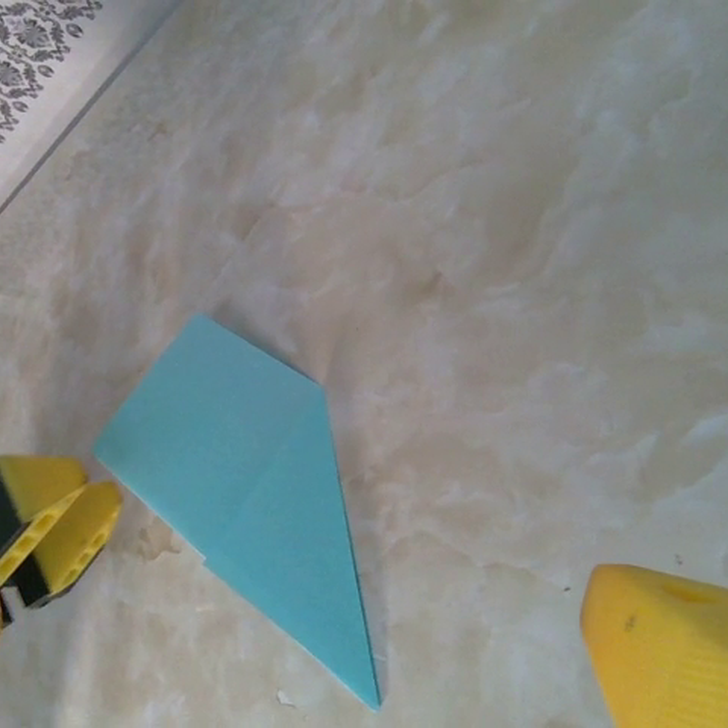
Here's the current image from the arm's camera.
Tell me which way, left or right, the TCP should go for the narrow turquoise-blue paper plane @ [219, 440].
Left

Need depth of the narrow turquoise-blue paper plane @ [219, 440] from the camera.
About 300 mm

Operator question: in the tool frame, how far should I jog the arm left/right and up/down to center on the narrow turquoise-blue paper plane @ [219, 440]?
35 mm to the left, 90 mm down

